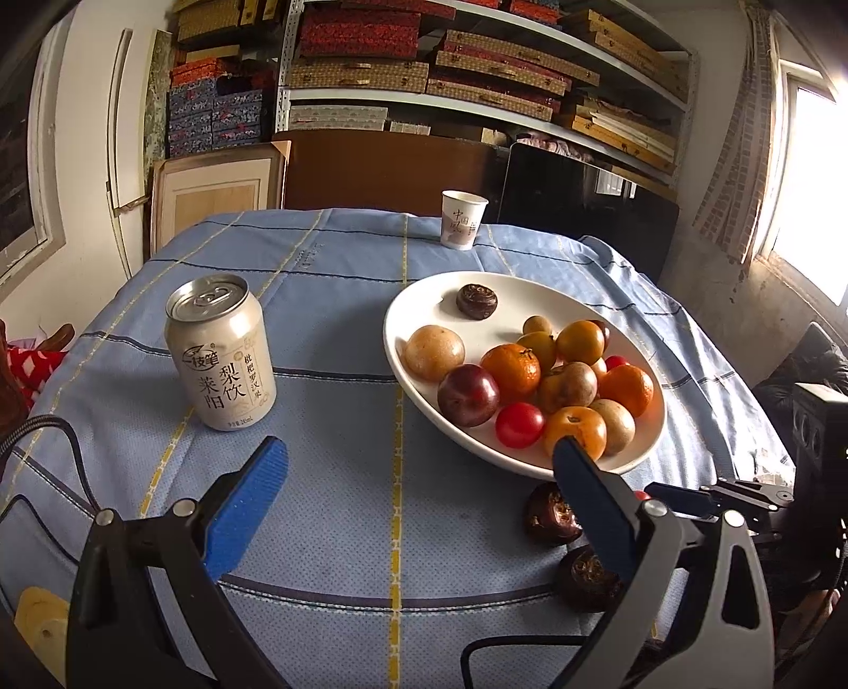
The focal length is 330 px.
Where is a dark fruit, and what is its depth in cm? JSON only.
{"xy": [469, 398], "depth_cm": 19.6}
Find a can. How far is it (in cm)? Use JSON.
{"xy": [216, 338], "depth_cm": 14.9}
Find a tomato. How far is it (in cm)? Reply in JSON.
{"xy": [519, 424], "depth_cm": 19.2}
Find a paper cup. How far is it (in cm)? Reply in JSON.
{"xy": [464, 209], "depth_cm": 45.4}
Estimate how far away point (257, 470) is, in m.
0.086
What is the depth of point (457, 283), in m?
0.338
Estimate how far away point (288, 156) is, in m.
1.027
